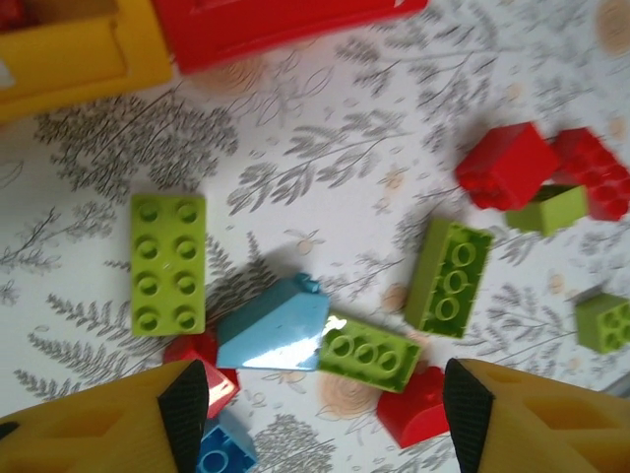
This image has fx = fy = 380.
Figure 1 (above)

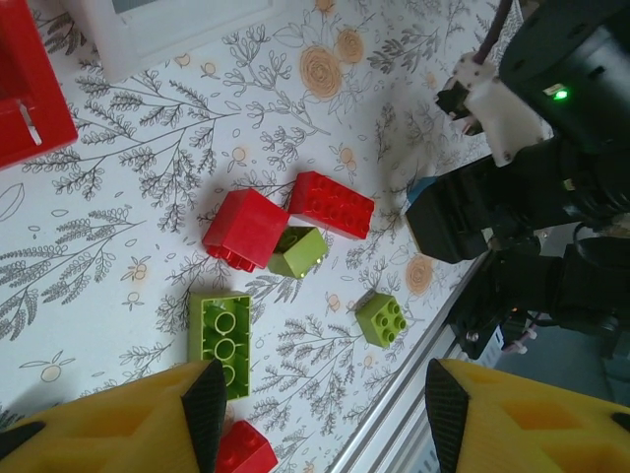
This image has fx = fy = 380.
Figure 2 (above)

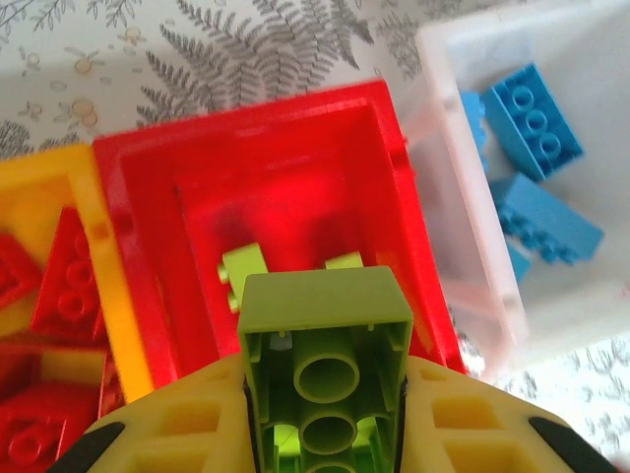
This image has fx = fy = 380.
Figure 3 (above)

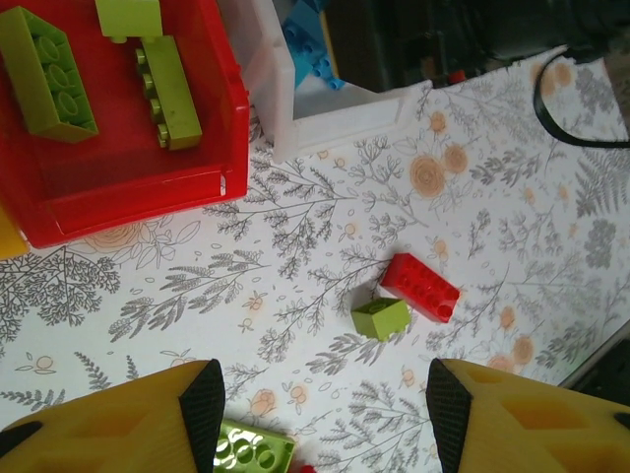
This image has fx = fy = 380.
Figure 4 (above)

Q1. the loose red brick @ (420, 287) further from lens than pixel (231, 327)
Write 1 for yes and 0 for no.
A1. 1

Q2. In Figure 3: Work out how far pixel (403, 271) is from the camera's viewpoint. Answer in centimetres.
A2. 17.3 cm.

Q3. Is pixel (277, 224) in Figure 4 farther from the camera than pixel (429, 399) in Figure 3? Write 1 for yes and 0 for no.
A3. 1

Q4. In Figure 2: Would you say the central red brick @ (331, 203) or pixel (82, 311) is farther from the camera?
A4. The central red brick @ (331, 203).

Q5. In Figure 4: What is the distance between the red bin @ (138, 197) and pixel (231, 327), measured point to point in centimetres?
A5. 10.8 cm.

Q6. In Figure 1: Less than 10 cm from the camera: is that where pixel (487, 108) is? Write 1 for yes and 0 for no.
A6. 0

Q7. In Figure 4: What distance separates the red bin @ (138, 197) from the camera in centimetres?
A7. 21.1 cm.

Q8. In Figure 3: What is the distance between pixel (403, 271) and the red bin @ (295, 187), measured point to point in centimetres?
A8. 8.8 cm.

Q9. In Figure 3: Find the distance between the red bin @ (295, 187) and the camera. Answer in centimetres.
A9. 22.8 cm.

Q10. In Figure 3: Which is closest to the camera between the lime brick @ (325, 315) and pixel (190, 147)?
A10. The lime brick @ (325, 315).

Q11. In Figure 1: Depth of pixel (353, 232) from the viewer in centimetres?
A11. 21.6 cm.

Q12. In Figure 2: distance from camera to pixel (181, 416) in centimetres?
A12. 6.8 cm.

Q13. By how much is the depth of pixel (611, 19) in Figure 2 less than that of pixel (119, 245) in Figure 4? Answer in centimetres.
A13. 9.8 cm.

